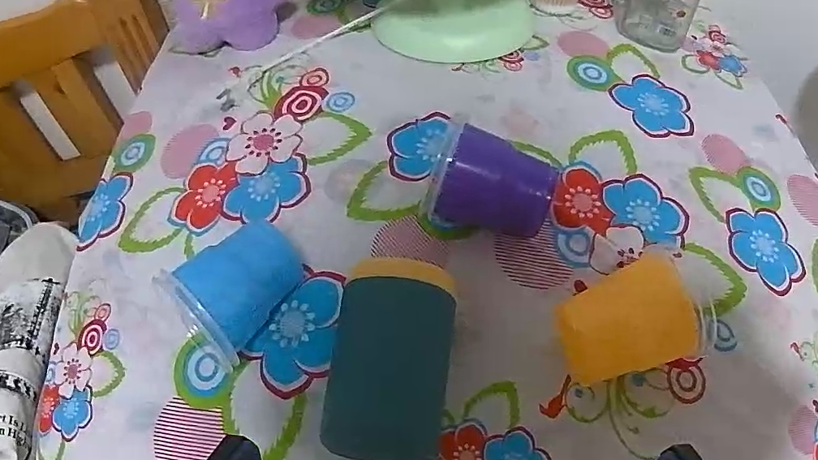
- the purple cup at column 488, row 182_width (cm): 7.8
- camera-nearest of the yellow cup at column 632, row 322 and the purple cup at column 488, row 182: yellow cup
